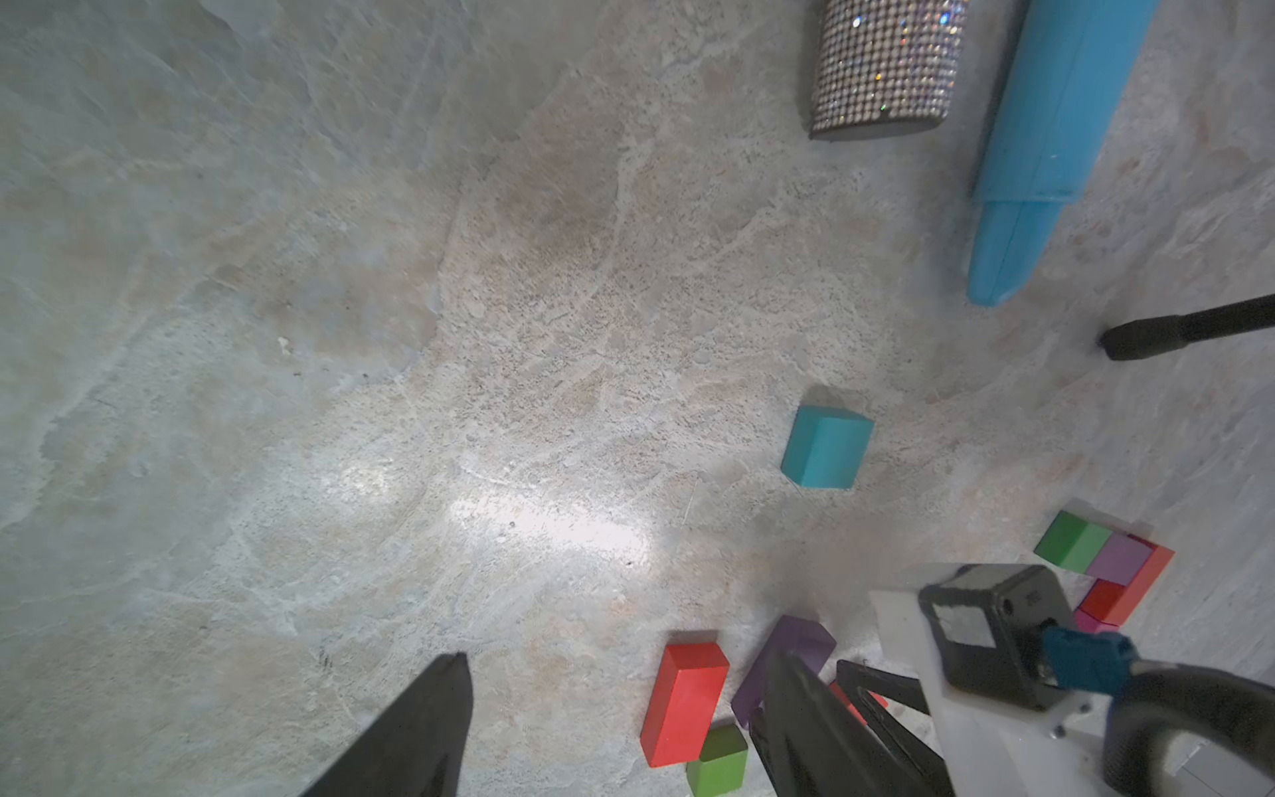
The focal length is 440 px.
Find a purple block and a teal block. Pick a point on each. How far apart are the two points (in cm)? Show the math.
Purple block: pixel (1122, 557), depth ≈ 28.4 cm
Teal block: pixel (830, 436), depth ≈ 18.3 cm
Difference in the image plane ≈ 24.7 cm
Depth difference = 28.4 - 18.3 = 10.1 cm
Distance = sqrt(difference in the image plane^2 + depth difference^2) = sqrt(24.7^2 + 10.1^2) = 26.7 cm
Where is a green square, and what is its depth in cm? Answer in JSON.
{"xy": [1073, 540], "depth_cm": 26.3}
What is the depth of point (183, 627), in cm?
15.0
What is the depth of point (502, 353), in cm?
15.0
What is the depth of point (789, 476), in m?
0.195
